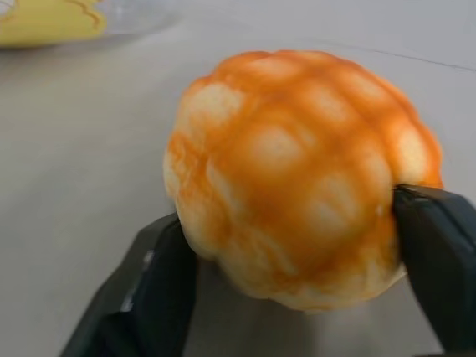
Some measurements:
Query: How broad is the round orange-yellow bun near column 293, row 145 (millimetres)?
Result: 65 millimetres.
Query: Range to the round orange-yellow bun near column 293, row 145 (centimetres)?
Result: 7.3 centimetres.
